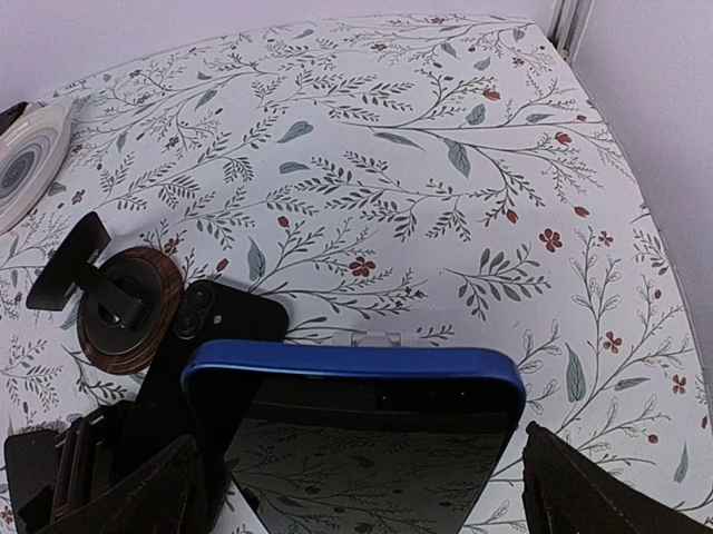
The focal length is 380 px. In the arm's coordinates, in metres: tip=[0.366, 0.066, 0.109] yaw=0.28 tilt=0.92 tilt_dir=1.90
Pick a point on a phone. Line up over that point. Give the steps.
Phone: at (354, 438)
Where the gripper would land: (363, 458)
Offset right in the picture ≈ 0.000 m
Offset up in the picture ≈ 0.004 m
Picture right, in the arm's axes = (cos(yaw), sin(yaw)) = (cos(0.28), sin(0.28)) = (0.961, 0.276)
Picture up, in the arm's axes = (-sin(yaw), cos(yaw)) = (-0.276, 0.961)
Move = offset right * picture right + offset up * picture up = 0.000 * (0.961, 0.276) + 0.004 * (-0.276, 0.961) = (-0.001, 0.004) m
New position = tip + move = (0.366, 0.066) + (-0.001, 0.004) = (0.365, 0.070) m
Length of the move = sqrt((-0.001)^2 + 0.004^2) = 0.004 m
Lined up before the move (within 0.02 m)? 0.004 < 0.02, so yes
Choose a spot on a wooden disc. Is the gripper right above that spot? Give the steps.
Wooden disc: at (135, 361)
Where the gripper would land: (363, 458)
Offset right in the picture ≈ -0.149 m
Offset up in the picture ≈ 0.047 m
Picture right, in the arm's axes = (cos(yaw), sin(yaw)) = (cos(0.28), sin(0.28)) = (0.961, 0.276)
Picture up, in the arm's axes = (-sin(yaw), cos(yaw)) = (-0.276, 0.961)
Move = offset right * picture right + offset up * picture up = -0.149 * (0.961, 0.276) + 0.047 * (-0.276, 0.961) = (-0.156, 0.004) m
New position = tip + move = (0.366, 0.066) + (-0.156, 0.004) = (0.210, 0.070) m
Length of the move = sqrt((-0.156)^2 + 0.004^2) = 0.156 m
Lined up (within 0.02 m)? 0.156 >= 0.02, so no
